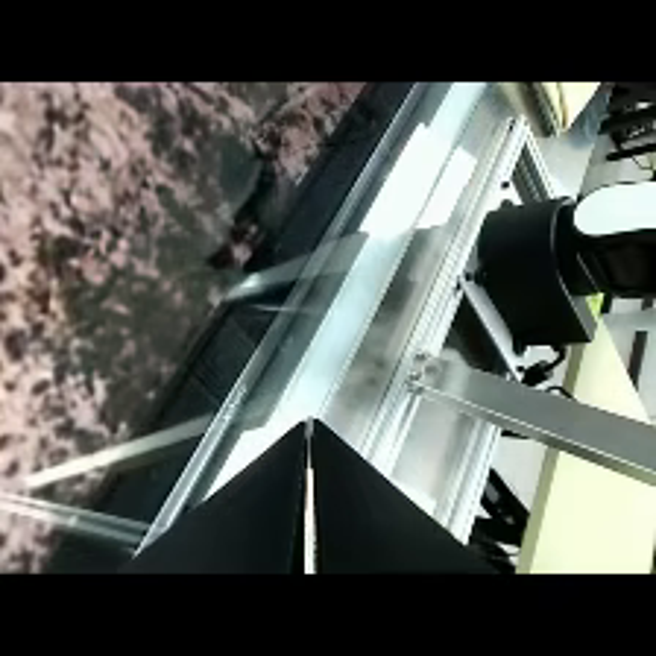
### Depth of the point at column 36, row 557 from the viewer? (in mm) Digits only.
351

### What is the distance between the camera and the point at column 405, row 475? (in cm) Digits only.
57.6

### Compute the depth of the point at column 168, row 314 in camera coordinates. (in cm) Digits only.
41.6

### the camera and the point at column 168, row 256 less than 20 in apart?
Yes.

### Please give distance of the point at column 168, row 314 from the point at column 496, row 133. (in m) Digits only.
0.475

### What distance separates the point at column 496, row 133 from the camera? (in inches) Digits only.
29.1

